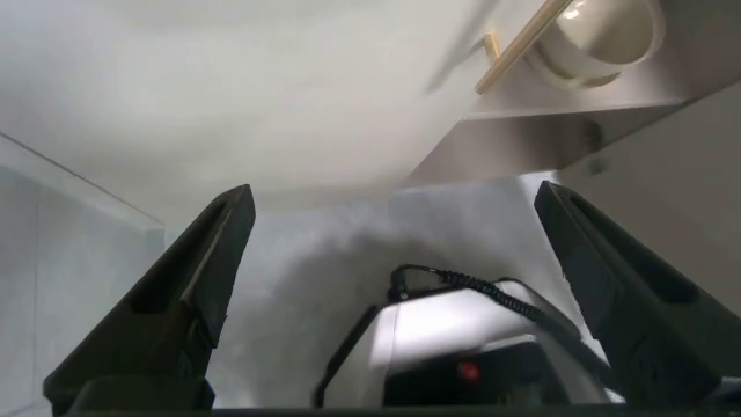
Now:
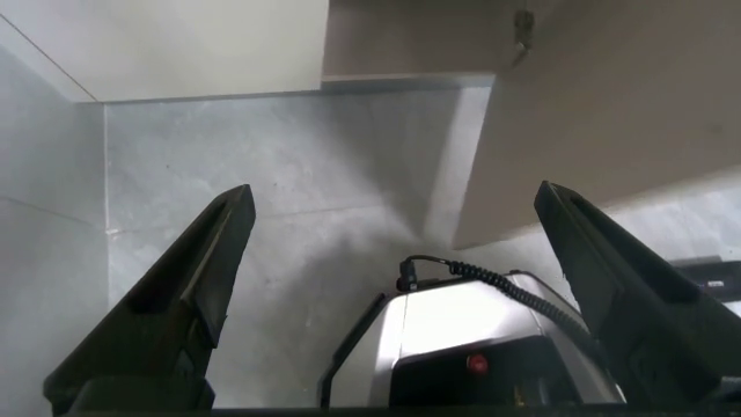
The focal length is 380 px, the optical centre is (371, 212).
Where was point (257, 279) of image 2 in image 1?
hidden
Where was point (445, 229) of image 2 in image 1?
hidden
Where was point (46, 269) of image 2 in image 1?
out of view
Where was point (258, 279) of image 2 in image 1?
hidden
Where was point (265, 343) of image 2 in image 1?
out of view
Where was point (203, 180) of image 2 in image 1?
[262, 294]
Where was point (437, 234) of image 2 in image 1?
hidden
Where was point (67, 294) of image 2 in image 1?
out of view
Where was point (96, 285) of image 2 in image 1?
out of view
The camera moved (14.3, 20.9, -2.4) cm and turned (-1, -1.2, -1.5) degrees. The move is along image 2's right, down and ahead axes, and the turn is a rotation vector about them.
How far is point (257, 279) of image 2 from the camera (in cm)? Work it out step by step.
In image 1: hidden, so can't triangulate
Depth ~ 75.9 cm
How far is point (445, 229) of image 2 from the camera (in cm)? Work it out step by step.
In image 1: hidden, so can't triangulate
Depth ~ 85.6 cm
